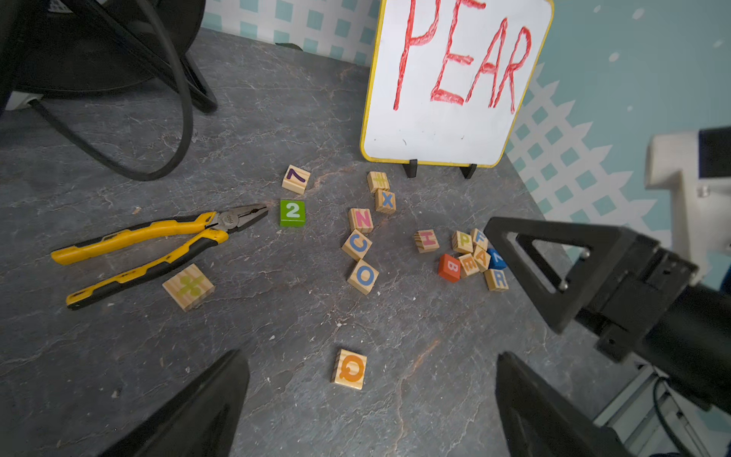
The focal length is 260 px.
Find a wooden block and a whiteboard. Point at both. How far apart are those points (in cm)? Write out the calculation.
Wooden block: at (189, 286), depth: about 23.9 cm
Whiteboard: at (432, 119), depth: about 41.8 cm
Offset in the image plane: about 34.6 cm
Depth offset = 41.8 - 23.9 = 17.9 cm
Straight-line distance = sqrt(offset in the image plane^2 + depth offset^2) = sqrt(34.6^2 + 17.9^2) = 39.0 cm
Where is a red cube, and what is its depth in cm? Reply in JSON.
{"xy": [450, 267], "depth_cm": 37.9}
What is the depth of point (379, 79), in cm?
34.7
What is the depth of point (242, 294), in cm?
26.6
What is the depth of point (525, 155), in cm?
67.6
